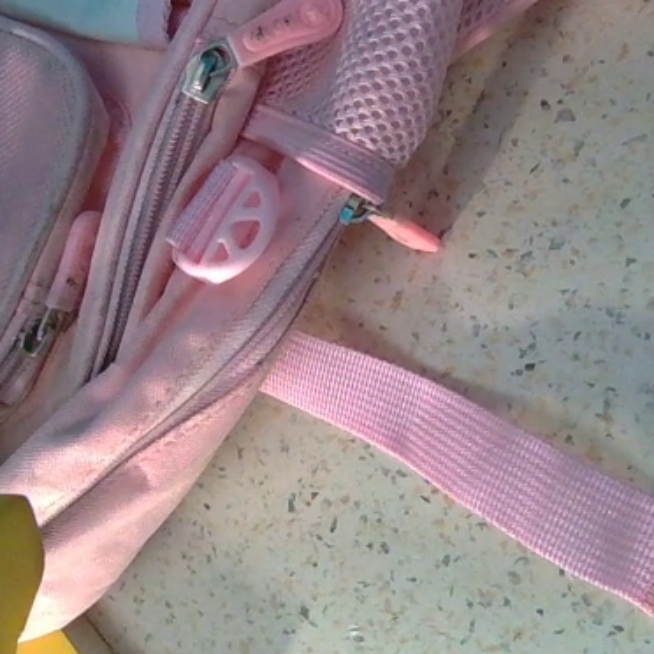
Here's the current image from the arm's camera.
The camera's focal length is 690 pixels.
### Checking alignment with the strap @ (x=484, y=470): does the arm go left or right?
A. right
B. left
A.

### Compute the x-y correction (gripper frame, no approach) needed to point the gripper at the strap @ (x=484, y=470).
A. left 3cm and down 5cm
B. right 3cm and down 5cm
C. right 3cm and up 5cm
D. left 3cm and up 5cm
B.

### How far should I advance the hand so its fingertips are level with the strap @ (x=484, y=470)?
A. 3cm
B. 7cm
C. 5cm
B.

